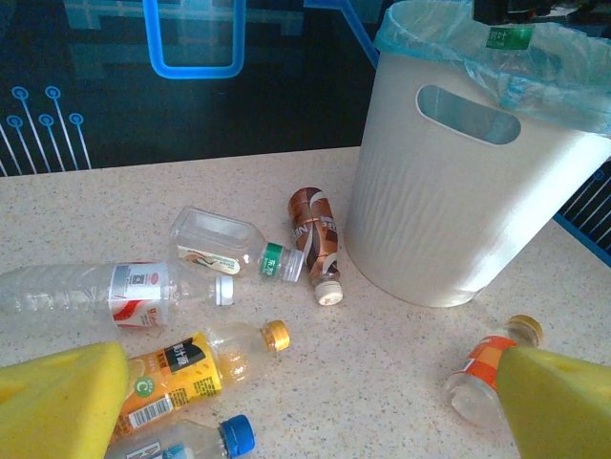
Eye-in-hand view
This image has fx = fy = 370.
Turned a quarter turn clockwise, would the orange-label bottle at column 181, row 368 sit above the orange bottle at column 477, row 374 in the picture?
A: yes
B: no

A

Suppose one were moved onto the camera's line of sight to the other, both keeping their distances. Which of the green-cap bottle at column 230, row 244 or the blue-cap bottle at column 205, row 442 would do the blocking?
A: the blue-cap bottle
B: the green-cap bottle

A

If the orange-label bottle at column 181, row 368 were knocked straight sideways toward the farther of the photo's left and right edges, which edge would it head for, right or left?
A: left
B: right

B

Suppose the arm on whichever side of the frame is closer handles the orange bottle at column 477, row 374. Is that the right-side arm?
A: yes
B: no

A

Which fits the blank to make this true, farther from or closer to: 'the green-cap bottle at column 230, row 244 is ___ the camera than the blue-cap bottle at column 205, row 442'?
A: farther from
B: closer to

A

Judging by the camera image, is 'the gripper is not to the left of the green-cap bottle at column 230, row 244' false or true?
A: true
B: false

A

